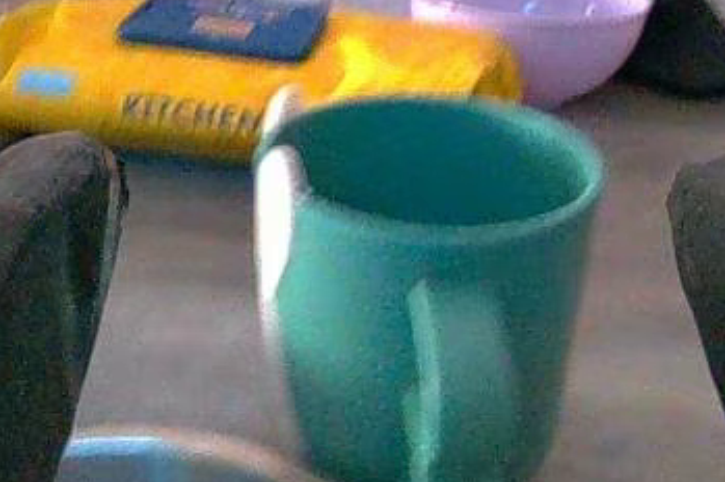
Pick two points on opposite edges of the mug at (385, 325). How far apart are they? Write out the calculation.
Physical size ≈ 7.3 cm
Edge pixels: (259, 301), (566, 361)
Apparent size = sqrt((566 - 259)^2 + (361 - 301)^2) = 313 px
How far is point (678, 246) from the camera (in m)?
0.10
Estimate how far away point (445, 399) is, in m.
0.16
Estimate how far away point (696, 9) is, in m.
0.50
